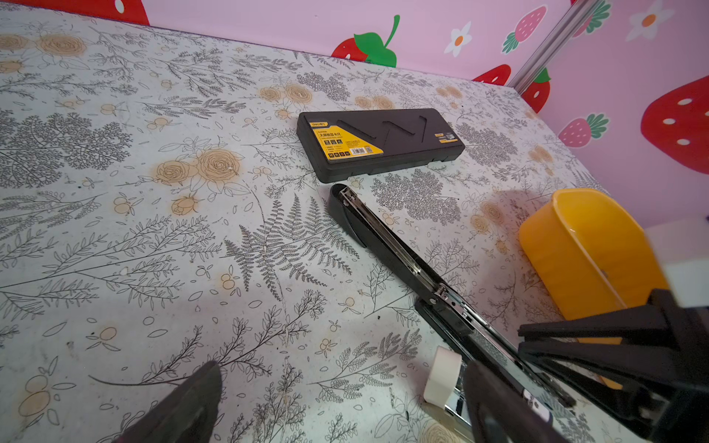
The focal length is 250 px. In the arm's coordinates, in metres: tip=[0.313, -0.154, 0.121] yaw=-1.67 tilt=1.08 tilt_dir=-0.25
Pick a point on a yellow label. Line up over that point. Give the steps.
Yellow label: pixel (341, 143)
Where the gripper would land: (299, 394)
Offset right in the picture ≈ 0.024 m
Offset up in the picture ≈ 0.238 m
Picture right, in the arm's axes = (cos(yaw), sin(yaw)) = (cos(-1.67), sin(-1.67)) = (-0.099, -0.995)
Picture up, in the arm's axes = (-sin(yaw), cos(yaw)) = (0.995, -0.099)
Move = offset right * picture right + offset up * picture up = 0.024 * (-0.099, -0.995) + 0.238 * (0.995, -0.099) = (0.234, -0.047) m
New position = tip + move = (0.313, -0.154) + (0.234, -0.047) = (0.547, -0.201) m
Distance to move = sqrt(0.234^2 + (-0.047)^2) = 0.239 m
Lined up to begin with (within 0.02 m)? 0.239 >= 0.02, so no
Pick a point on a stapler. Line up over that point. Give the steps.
Stapler: pixel (383, 237)
Where the gripper would land: (299, 394)
Offset right in the picture ≈ 0.067 m
Offset up in the picture ≈ 0.122 m
Picture right, in the arm's axes = (cos(yaw), sin(yaw)) = (cos(-1.67), sin(-1.67)) = (-0.099, -0.995)
Picture up, in the arm's axes = (-sin(yaw), cos(yaw)) = (0.995, -0.099)
Move = offset right * picture right + offset up * picture up = 0.067 * (-0.099, -0.995) + 0.122 * (0.995, -0.099) = (0.115, -0.079) m
New position = tip + move = (0.313, -0.154) + (0.115, -0.079) = (0.428, -0.233) m
Distance to move = sqrt(0.115^2 + (-0.079)^2) = 0.140 m
Lined up to begin with (within 0.02 m)? 0.140 >= 0.02, so no
